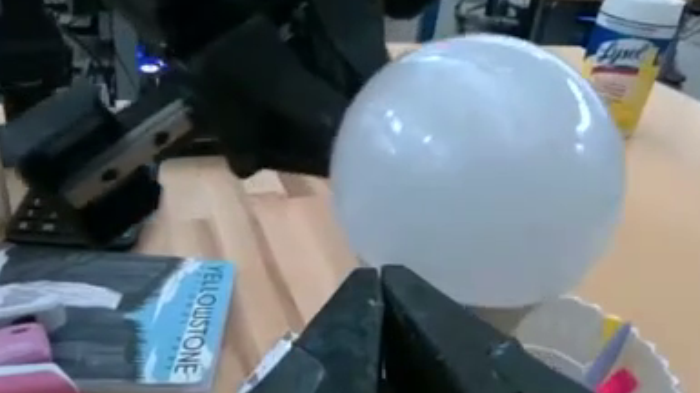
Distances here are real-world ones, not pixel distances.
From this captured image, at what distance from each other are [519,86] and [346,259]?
0.429 metres

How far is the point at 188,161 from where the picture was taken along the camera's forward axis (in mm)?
683

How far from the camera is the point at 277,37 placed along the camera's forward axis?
0.174 metres

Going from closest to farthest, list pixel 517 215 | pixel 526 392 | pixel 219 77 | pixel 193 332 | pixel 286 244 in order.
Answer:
pixel 526 392, pixel 517 215, pixel 219 77, pixel 193 332, pixel 286 244

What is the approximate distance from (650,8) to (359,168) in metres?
0.860

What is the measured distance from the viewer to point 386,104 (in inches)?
5.41

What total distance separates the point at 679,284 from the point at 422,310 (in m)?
0.607

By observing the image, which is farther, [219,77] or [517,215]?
[219,77]

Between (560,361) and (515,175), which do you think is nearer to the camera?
(515,175)

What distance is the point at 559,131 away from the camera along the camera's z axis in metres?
0.129

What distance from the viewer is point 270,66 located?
17.4cm

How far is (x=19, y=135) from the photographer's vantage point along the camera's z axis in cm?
16.0

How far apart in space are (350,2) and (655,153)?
2.743 feet

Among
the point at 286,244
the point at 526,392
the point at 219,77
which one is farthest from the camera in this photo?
the point at 286,244

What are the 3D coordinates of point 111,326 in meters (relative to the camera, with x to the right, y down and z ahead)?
(-0.178, 0.097, 0.431)

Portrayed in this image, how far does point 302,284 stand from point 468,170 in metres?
0.403

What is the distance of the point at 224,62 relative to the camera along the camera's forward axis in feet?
0.554

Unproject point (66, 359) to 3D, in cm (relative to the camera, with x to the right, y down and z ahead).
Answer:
(-19.7, 11.3, 39.7)

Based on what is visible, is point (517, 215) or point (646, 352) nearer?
point (517, 215)

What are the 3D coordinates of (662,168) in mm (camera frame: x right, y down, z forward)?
(436, -40, 845)

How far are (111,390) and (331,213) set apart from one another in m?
0.296

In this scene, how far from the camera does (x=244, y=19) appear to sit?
0.593 ft

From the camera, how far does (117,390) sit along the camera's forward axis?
1.267ft
